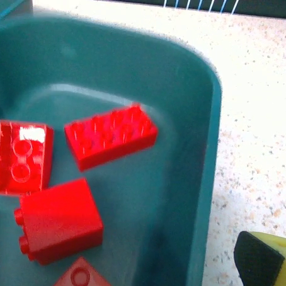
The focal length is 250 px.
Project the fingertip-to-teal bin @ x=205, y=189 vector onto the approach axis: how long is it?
2.6 cm
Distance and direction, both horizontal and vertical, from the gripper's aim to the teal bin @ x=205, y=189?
4.2 cm to the right and 0.7 cm up
